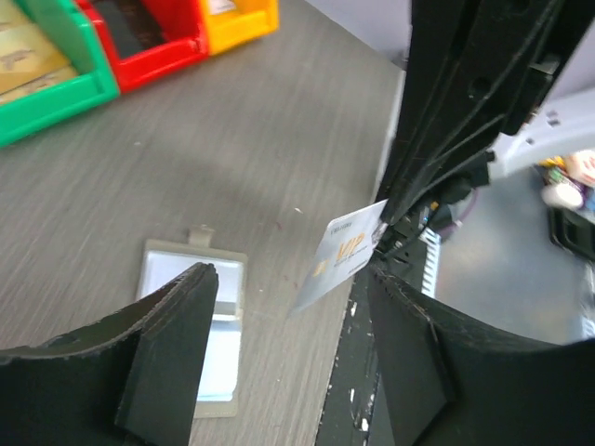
* **distance from camera to pixel 84,333:** 77 mm
* **pixel 535,310 vs the pale credit card at 339,255 closest:** the pale credit card at 339,255
* **camera range to pixel 64,256:** 322 mm
* **viewer distance to pixel 572,224:** 684 mm
* **more distant: pixel 114,349 or pixel 64,227:** pixel 64,227
